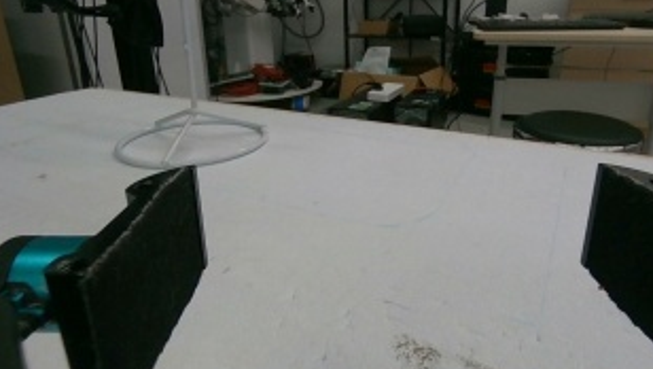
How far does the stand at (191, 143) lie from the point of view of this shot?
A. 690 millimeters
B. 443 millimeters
B
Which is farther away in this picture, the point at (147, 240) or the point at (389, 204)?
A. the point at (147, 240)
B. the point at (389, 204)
B
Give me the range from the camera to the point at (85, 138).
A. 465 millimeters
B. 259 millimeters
A
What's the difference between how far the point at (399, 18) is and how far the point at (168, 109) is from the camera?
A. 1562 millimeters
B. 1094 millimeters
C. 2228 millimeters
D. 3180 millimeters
C
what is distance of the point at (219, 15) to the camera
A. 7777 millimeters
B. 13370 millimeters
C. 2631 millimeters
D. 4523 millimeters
C
